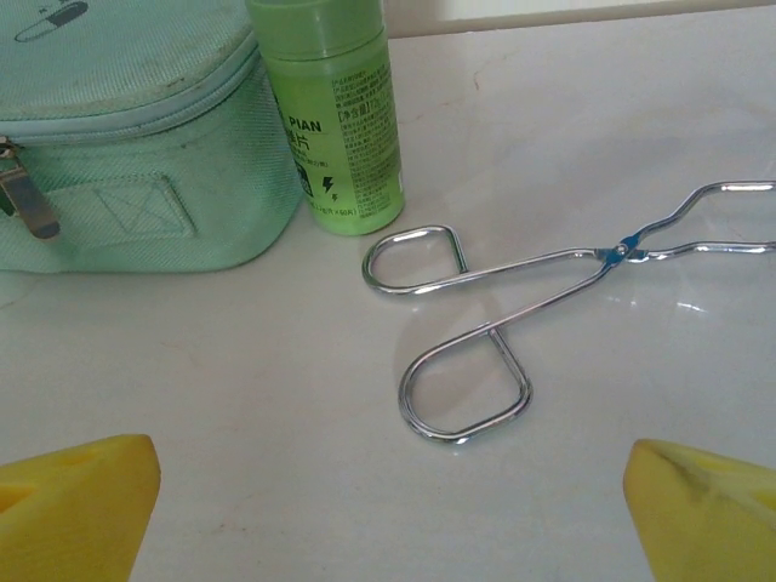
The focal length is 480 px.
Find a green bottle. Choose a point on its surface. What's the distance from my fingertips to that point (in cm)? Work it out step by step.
Where the fingertips would meet: pixel (392, 461), depth ~ 9.4 cm
Green bottle: pixel (324, 47), depth ~ 16.4 cm
Ahead = object depth - fingertip depth = 16.4 - 9.4 = 7.0 cm
Right of the fingertips ~ -2.3 cm
Down from the fingertips ~ -11.8 cm
Straight-line distance = sqrt(ahead**2 + right**2 + down**2) = sqrt(7.0**2 + (-2.3)**2 + (-11.8)**2) = 13.9 cm
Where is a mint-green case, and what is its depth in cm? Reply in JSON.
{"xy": [138, 112], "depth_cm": 16.3}
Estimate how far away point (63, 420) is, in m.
0.191
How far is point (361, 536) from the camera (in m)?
0.150
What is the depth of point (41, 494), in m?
0.068
